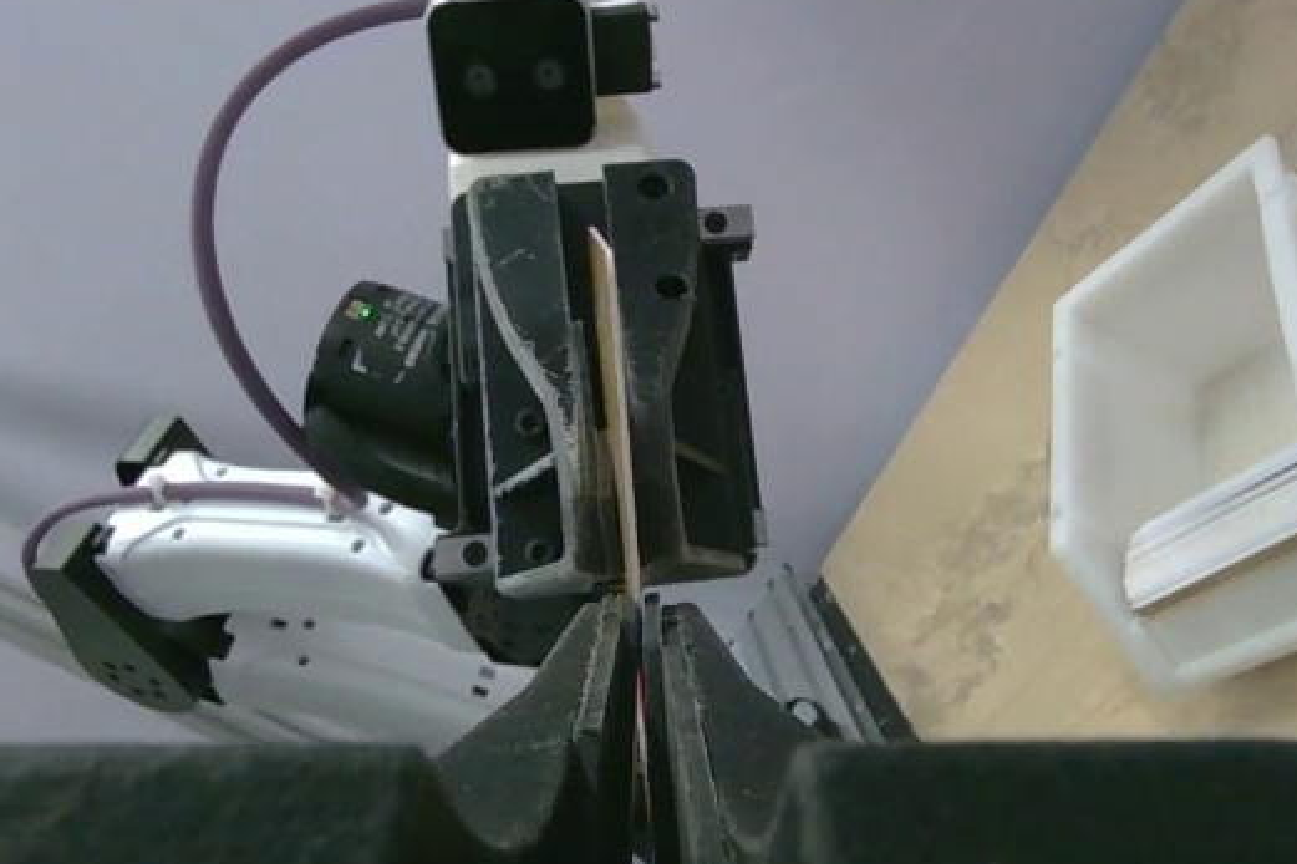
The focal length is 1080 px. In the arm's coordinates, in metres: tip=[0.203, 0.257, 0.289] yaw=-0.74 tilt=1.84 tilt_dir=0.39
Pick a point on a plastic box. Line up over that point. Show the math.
Plastic box: pixel (1233, 332)
Where the gripper would land: below the picture
Gap right in the picture ≈ 0.093 m
Gap up in the picture ≈ 0.327 m
Picture right, in the arm's axes = (cos(yaw), sin(yaw)) = (cos(-0.74), sin(-0.74)) = (0.738, -0.674)
Picture up, in the arm's axes = (-sin(yaw), cos(yaw)) = (0.674, 0.738)
Move = gap right · picture right + gap up · picture up = 0.093 · (0.738, -0.674) + 0.327 · (0.674, 0.738) = (0.289, 0.179) m
Goal = tip + move = (0.203, 0.257) + (0.289, 0.179) = (0.492, 0.436) m
Length of the move = √(0.289² + 0.179²) = 0.340 m
Lined up before the move (within 0.02 m)? 0.340 ≥ 0.02, so no
